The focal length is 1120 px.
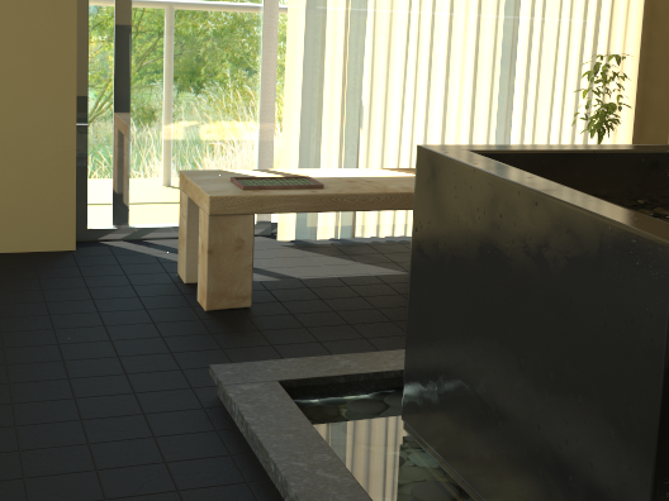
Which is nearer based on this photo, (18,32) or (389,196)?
(389,196)

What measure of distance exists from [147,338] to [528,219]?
1.74 metres

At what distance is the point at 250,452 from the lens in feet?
9.08

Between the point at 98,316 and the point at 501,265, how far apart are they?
186 centimetres

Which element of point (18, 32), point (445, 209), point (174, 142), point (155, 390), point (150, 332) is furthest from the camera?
point (174, 142)

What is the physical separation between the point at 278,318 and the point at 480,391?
151 centimetres

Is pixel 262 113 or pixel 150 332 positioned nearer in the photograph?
pixel 150 332

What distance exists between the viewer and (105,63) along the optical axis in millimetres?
4681

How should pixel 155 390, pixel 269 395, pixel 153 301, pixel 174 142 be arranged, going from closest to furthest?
pixel 269 395 → pixel 155 390 → pixel 153 301 → pixel 174 142

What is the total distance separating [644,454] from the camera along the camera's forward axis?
184 cm

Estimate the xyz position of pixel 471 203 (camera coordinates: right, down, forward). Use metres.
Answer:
(0.30, -0.10, 2.42)

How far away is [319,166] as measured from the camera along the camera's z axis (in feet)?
15.9

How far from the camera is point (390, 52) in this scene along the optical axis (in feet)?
15.8

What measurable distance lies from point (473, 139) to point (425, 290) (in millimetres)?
2464

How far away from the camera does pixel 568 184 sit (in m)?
2.76

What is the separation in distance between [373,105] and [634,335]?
123 inches

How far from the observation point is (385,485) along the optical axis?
258 cm

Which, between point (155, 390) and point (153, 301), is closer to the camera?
point (155, 390)

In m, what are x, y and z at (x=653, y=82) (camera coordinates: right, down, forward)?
(1.55, -0.82, 5.34)

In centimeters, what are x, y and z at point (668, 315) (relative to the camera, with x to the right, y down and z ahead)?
(53, 10, 176)

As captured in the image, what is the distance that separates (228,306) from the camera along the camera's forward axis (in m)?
3.91

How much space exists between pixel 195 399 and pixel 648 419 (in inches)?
61.1

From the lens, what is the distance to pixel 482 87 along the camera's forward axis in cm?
500
